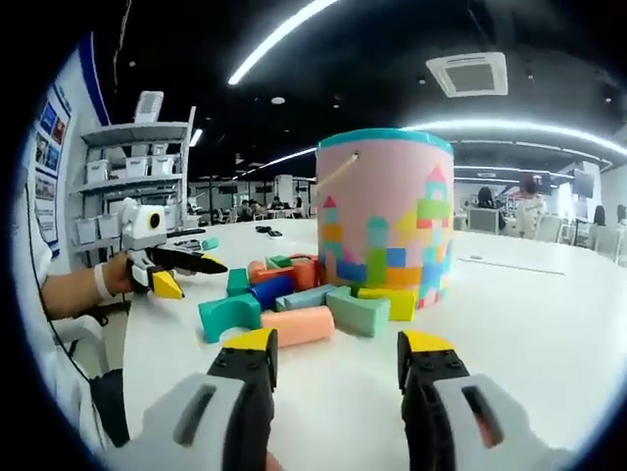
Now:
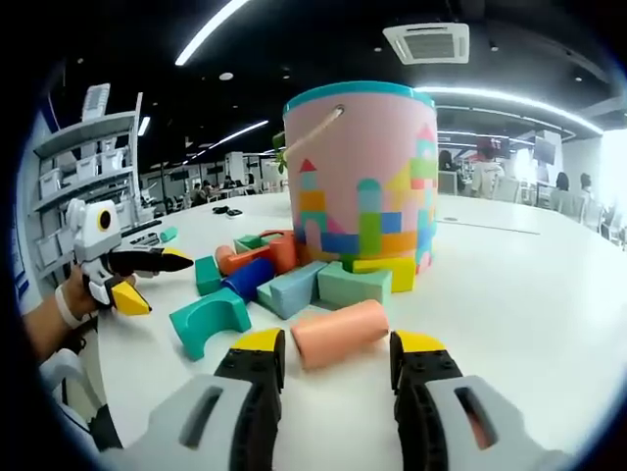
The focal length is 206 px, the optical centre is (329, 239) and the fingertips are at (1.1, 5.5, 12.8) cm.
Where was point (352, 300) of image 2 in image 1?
[350, 320]
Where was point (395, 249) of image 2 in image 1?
[398, 282]
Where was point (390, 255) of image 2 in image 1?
[393, 287]
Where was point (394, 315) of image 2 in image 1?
[388, 339]
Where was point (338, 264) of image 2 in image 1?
[346, 289]
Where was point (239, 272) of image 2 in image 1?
[264, 284]
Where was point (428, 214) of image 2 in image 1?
[436, 252]
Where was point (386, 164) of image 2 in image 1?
[394, 204]
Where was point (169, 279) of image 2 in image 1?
[204, 279]
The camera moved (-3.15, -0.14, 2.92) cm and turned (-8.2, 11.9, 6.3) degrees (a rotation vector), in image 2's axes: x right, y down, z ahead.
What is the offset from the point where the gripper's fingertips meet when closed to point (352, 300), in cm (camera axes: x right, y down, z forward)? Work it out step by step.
Match in image 1: (350, 320)
Lens distortion: small
With the camera's turn undone = (350, 320) rotated by (8.2, -11.9, -6.3) degrees = (314, 287)
Parallax in x = 314 - 352 = -38 px
Pixels from centre = 314 - 329 = -15 px
Depth = (focal length * move right - pixels from centre * move ahead) / parallax = (206 * (-3.15) - (-15) * 2.92) / (-38) = (-648.9 - (-43.8)) / (-38) = -605.1 / (-38) = 15.9 cm
Right of the camera: about 1.8 cm
Down from the camera: about 4.9 cm
Offset = (right, down, depth) - fingertips = (1.8, 4.9, 15.9) - (1.1, 5.5, 12.8) = (0.7, -0.6, 3.1) cm
Between the fingers? no
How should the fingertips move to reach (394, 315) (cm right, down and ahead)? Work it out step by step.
Match in image 1: (388, 339)
Lens distortion: large, but it mostly cancels out here
With the camera's turn undone = (388, 339) rotated by (8.2, -11.9, -6.3) degrees = (350, 298)
Parallax in x = 350 - 394 = -44 px
Pixels from centre = 350 - 329 = 21 px
Depth = (focal length * move right - pixels from centre * move ahead) / parallax = (206 * (-3.15) - 21 * 2.92) / (-44) = (-648.9 - 61.32) / (-44) = -710.22 / (-44) = 16.1 cm
Right of the camera: about 5.6 cm
Down from the camera: about 6.4 cm
Offset = (right, down, depth) - fingertips = (5.6, 6.4, 16.1) - (1.1, 5.5, 12.8) = (4.5, 0.9, 3.3) cm
Between the fingers? no
